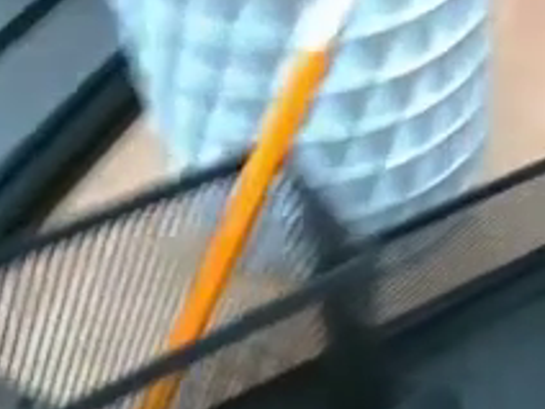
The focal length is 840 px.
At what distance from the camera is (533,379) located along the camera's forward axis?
27.0 cm

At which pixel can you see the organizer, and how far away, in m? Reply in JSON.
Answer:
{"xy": [474, 320], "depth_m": 0.293}

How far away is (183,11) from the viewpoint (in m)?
0.26

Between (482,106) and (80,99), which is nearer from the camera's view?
(482,106)

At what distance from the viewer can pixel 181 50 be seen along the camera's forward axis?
0.891 ft

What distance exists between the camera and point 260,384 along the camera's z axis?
0.27m

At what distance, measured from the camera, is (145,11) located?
274 mm

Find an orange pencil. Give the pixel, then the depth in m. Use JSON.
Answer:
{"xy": [230, 227], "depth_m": 0.222}

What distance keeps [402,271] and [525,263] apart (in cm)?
4.7

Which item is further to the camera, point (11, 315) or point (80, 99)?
point (80, 99)

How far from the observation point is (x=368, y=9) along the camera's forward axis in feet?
0.82

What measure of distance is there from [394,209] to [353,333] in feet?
0.28

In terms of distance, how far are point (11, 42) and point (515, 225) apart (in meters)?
2.06

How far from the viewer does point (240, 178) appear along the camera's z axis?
22.4 centimetres

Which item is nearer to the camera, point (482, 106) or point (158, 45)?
point (158, 45)

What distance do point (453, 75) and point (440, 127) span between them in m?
0.02

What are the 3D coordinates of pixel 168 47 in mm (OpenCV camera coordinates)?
(-30, -48, 276)

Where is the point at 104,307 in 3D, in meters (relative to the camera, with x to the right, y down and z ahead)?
(-0.042, 0.027, 0.231)

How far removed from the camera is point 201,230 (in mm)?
229
